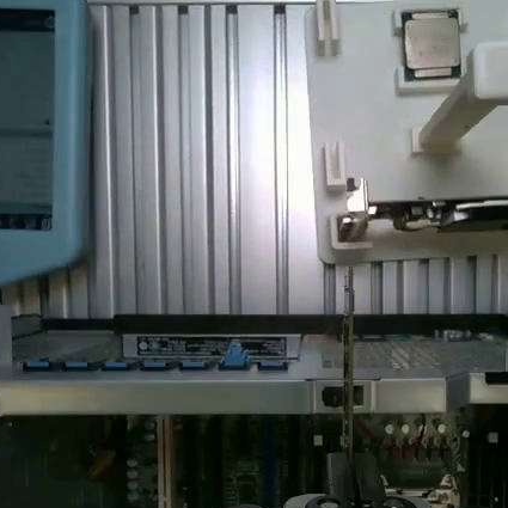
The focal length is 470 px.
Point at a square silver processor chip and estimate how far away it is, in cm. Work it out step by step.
Location: (432, 34)
Endpoints: (404, 45), (459, 43)
Span in the image = √((459 - 404)² + (45 - 43)²) = 55 px
Real span ≈ 4.3 cm
Distance = focal length × real span / span in the image = 470 × 4.3 / 55 = 36.7 cm
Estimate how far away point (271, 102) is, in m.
0.39
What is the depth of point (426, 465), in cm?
38.0
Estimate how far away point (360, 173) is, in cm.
38.0
